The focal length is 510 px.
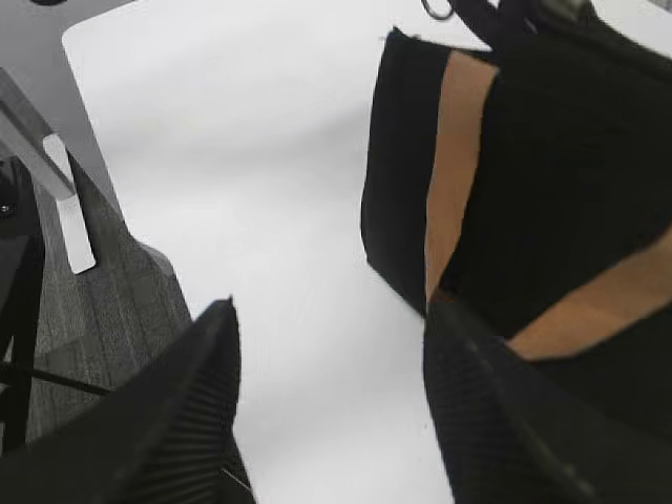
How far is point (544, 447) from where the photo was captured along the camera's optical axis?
0.215 feet

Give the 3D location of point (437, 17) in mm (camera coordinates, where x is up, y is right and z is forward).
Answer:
(238, 109, 572)

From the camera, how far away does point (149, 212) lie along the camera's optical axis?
0.487 metres

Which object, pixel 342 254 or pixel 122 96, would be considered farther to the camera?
pixel 122 96

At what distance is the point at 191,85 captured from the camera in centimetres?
58.9

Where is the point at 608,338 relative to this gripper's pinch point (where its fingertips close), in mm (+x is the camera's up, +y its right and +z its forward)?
(-21, 119, 106)

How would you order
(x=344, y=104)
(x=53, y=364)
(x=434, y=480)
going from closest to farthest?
(x=434, y=480), (x=344, y=104), (x=53, y=364)

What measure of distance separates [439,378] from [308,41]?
551 mm

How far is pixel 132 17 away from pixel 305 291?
1.684 feet

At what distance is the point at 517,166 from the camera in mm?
252

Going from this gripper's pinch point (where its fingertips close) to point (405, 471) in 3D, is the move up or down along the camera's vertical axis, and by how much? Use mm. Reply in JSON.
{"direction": "down", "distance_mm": 121}

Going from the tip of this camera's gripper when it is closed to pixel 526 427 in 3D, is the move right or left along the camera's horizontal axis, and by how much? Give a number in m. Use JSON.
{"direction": "right", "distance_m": 0.027}

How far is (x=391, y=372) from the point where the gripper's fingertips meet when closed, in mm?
247

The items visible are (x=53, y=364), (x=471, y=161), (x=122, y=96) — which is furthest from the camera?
(x=53, y=364)

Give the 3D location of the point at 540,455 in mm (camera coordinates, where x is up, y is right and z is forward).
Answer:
(-27, 25, 64)

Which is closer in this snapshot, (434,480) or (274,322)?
(434,480)

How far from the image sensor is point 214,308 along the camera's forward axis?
0.110 m

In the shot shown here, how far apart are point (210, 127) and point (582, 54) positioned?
38.9 centimetres

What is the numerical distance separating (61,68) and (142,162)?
1.295ft

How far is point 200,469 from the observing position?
90 millimetres

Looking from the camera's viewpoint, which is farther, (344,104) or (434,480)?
(344,104)

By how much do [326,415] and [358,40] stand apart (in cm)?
41.1

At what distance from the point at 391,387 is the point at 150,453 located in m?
0.300

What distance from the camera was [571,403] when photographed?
7.8 centimetres

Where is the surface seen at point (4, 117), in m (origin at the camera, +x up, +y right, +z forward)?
(0.253, -0.730, 1.136)

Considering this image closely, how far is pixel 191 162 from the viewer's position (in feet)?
1.691

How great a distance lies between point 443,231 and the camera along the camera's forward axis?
30.3cm
